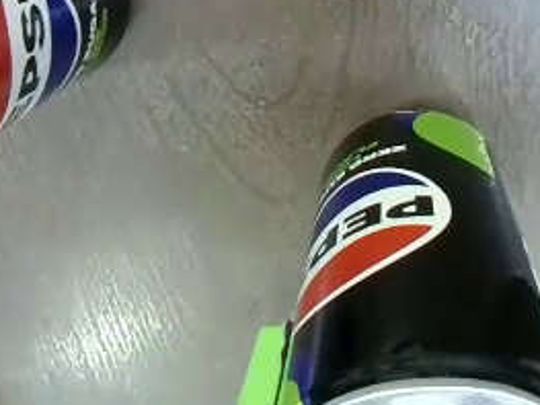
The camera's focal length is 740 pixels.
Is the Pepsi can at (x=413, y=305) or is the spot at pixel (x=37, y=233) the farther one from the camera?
That would be the spot at pixel (x=37, y=233).
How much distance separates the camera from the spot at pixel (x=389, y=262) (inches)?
Close to 5.1 inches.
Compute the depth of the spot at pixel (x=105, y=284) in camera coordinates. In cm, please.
About 25.2 centimeters from the camera.
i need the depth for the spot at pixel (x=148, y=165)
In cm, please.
The depth is 22.8 centimeters.
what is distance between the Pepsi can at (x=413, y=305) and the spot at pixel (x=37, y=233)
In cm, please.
Looks like 16.7 centimeters.
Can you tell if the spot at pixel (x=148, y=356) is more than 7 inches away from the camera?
Yes.
